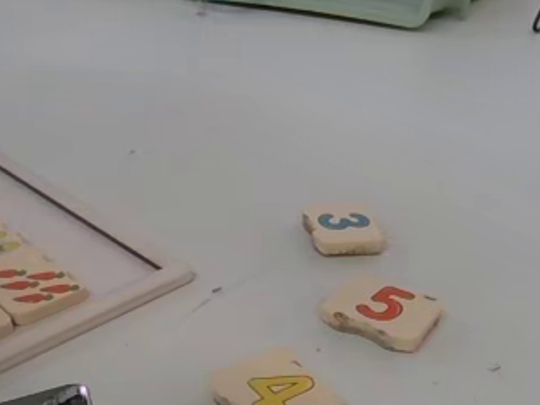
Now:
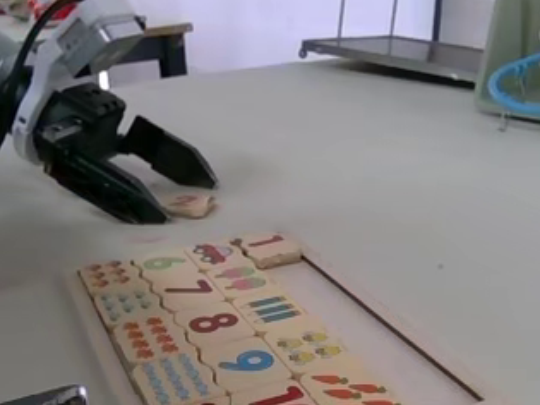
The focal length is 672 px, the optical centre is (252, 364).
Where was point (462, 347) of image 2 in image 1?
[144, 223]
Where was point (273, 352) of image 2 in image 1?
out of view
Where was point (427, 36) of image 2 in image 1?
out of view
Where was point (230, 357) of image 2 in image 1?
out of view
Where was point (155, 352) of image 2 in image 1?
out of view
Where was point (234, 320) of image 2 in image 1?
out of view
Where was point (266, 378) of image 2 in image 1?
out of view
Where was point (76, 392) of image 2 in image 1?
on the gripper
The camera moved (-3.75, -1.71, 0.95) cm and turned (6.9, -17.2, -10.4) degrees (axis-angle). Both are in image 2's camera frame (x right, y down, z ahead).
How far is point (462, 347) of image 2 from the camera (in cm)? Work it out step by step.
Same point in image 1: (144, 223)
Lens distortion: small
Corrected for the turn = (144, 223) rotated by (-6.9, 17.2, 10.4) degrees = (366, 307)
Parallax in x = 366 - 462 = -96 px
Pixels from centre = 366 - 252 = 114 px
Depth = (focal length × move right - pixels from centre × move ahead) / parallax = (672 × (-3.75) - 114 × 0.95) / (-96) = (-2520 - 108.3) / (-96) = -2628.3 / (-96) = 27.4 cm
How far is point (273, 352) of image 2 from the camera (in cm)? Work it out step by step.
Same point in image 1: out of view, so can't triangulate
Depth by eye ≈ 26.9 cm
